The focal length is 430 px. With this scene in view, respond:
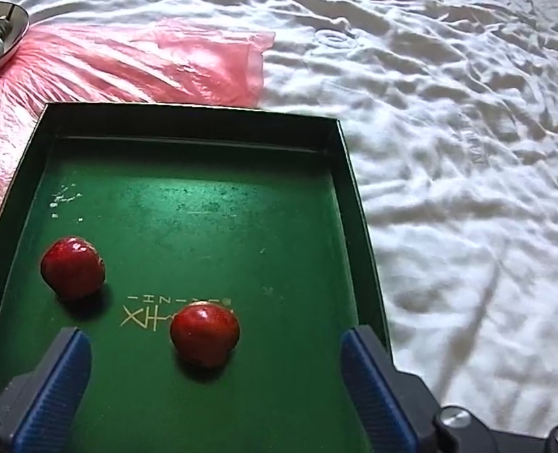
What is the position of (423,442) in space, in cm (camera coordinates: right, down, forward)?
(3.0, 4.2, 7.3)

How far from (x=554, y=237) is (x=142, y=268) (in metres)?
0.338

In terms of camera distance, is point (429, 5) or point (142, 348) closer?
point (142, 348)

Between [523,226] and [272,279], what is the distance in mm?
226

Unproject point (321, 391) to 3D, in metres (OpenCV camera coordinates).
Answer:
(0.025, 0.089, 0.219)

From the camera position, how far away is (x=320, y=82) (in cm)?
36.8

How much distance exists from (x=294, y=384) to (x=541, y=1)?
102.6 cm

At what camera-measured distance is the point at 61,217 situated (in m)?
0.250

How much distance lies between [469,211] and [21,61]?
42.2cm

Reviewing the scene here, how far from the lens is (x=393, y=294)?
262 mm

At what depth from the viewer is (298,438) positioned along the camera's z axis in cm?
20.1

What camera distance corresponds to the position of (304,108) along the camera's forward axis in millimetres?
347

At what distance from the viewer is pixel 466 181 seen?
0.337 m

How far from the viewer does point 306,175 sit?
31.1 cm

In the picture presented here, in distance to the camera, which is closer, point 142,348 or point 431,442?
point 431,442

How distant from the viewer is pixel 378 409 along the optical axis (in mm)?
90

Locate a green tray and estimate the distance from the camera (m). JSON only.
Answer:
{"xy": [21, 199], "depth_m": 0.237}

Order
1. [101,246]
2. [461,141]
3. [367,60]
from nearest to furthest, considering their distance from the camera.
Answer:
[101,246] → [461,141] → [367,60]
